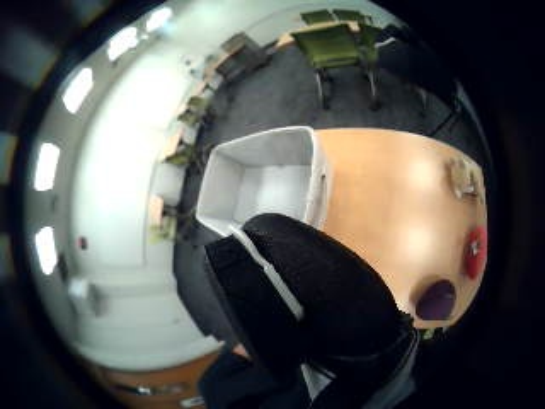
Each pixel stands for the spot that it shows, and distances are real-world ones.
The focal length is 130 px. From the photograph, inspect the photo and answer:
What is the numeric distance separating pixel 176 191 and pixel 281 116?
8.614 ft

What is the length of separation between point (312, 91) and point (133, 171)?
10.928 feet

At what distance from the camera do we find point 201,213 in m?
0.42

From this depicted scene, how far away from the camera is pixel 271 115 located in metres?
1.56

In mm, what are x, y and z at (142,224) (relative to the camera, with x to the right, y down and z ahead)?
(-2150, 611, 2369)

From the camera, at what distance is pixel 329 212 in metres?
0.28

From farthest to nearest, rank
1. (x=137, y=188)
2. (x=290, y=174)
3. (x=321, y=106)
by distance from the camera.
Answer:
(x=137, y=188)
(x=321, y=106)
(x=290, y=174)

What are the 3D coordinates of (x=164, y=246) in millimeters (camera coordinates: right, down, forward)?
(-1820, 1183, 2683)

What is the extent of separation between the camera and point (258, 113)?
69.29 inches

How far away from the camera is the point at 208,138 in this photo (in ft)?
8.81

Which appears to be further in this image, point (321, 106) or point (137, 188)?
point (137, 188)

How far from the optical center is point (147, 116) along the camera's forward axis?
2.22 meters

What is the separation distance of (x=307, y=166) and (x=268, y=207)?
16.3 cm

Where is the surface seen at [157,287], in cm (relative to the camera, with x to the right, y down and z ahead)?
(-202.0, 218.7, 237.3)

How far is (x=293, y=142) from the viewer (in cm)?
24.0

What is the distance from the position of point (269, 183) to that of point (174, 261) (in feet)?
10.83

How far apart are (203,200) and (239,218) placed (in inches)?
5.63

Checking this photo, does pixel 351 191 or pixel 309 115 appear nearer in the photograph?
pixel 351 191

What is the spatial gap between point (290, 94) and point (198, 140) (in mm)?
2442

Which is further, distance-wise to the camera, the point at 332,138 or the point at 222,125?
the point at 222,125

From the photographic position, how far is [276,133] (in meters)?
0.23

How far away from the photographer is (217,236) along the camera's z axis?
1.78 metres

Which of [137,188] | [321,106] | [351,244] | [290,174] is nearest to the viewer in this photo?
[351,244]
